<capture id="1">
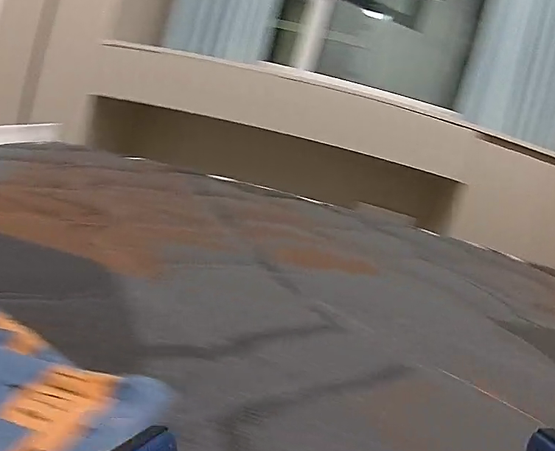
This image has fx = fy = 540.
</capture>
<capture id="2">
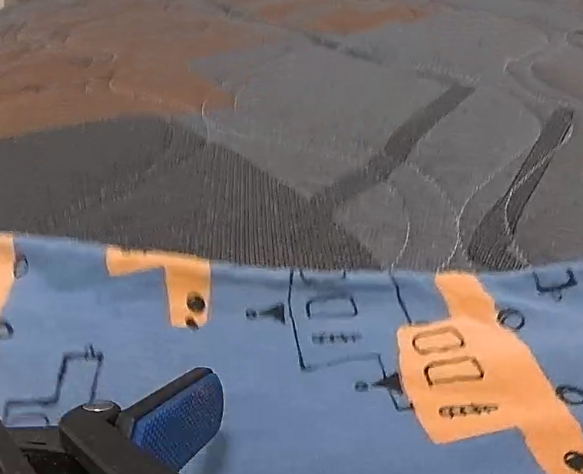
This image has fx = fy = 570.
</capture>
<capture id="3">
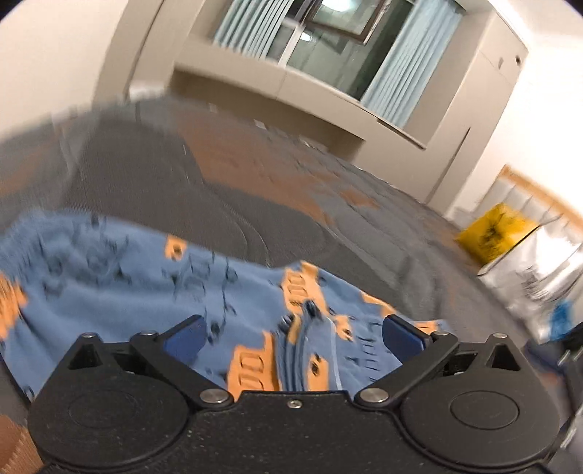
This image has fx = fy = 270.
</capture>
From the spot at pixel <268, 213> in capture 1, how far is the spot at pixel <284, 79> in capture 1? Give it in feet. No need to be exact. 3 feet
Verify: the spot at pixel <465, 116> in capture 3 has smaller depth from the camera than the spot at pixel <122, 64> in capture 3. no
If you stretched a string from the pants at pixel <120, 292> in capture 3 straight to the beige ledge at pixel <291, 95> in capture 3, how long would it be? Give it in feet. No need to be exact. 6 feet
